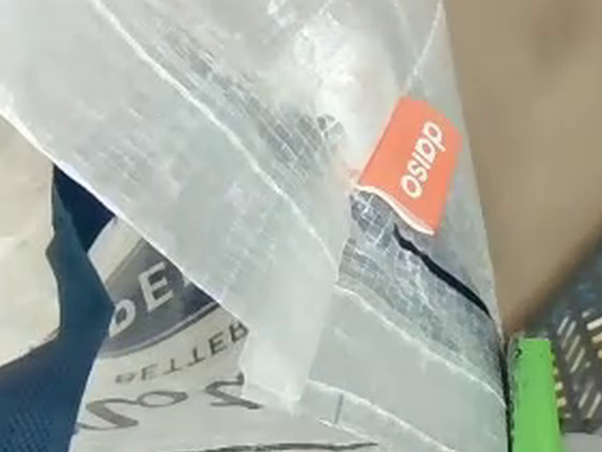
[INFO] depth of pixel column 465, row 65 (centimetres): 35.9
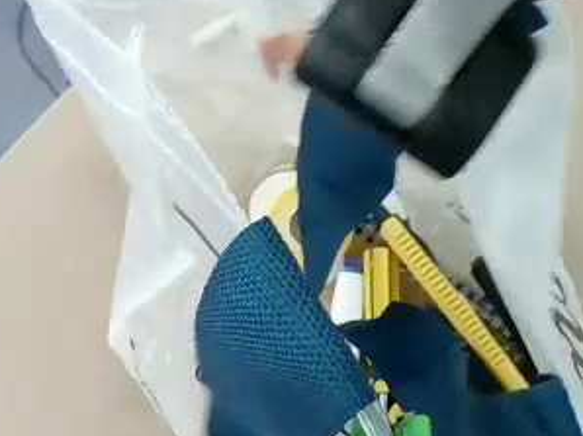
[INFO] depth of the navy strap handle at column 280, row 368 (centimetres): 15.1
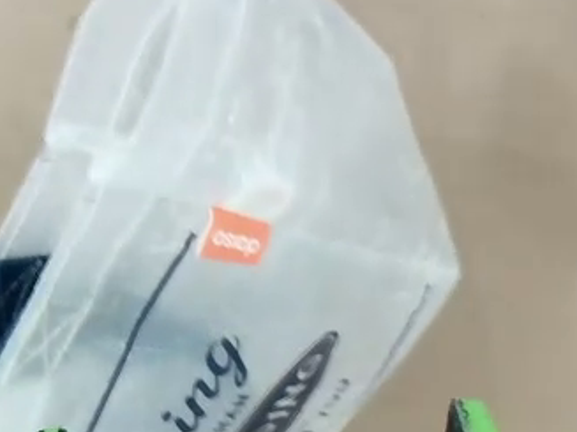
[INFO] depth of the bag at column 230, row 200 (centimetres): 20.6
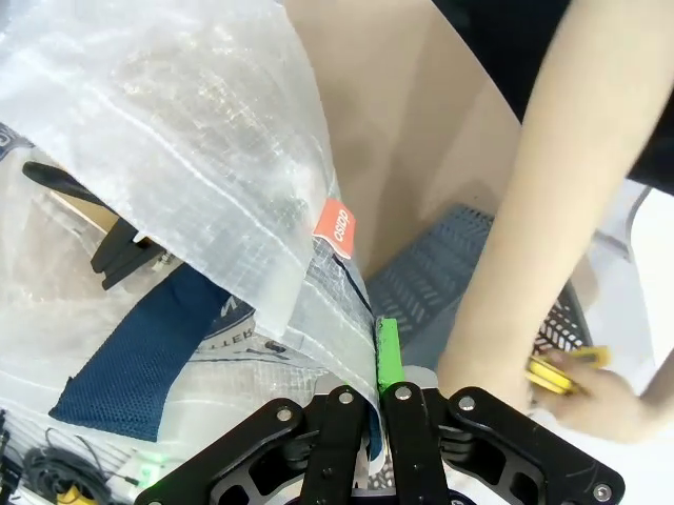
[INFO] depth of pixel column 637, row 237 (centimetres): 48.7
